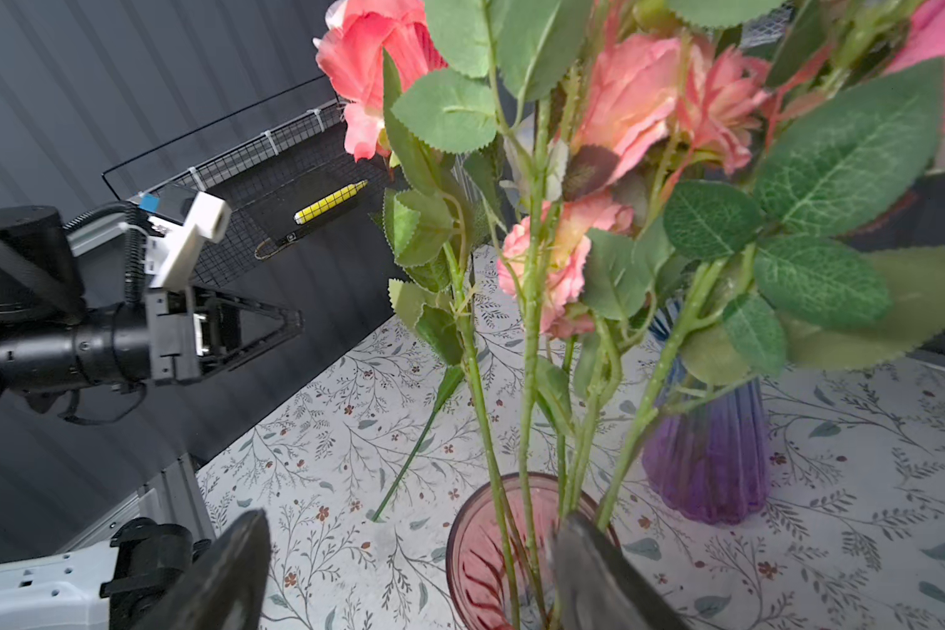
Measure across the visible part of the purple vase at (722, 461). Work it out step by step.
Real span: about 10.7 cm
Edges: (655, 491), (767, 442)
Span in the image = sqrt((767 - 655)^2 + (491 - 442)^2) = 122 px
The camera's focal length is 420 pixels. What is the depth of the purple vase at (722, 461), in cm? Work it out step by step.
Distance = focal length * real span / span in the image = 420 * 10.7 / 122 = 36.8 cm
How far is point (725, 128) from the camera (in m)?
0.148
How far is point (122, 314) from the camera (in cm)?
30.9
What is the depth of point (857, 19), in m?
0.131
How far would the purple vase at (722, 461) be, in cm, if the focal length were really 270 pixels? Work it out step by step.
Distance = focal length * real span / span in the image = 270 * 10.7 / 122 = 23.7 cm
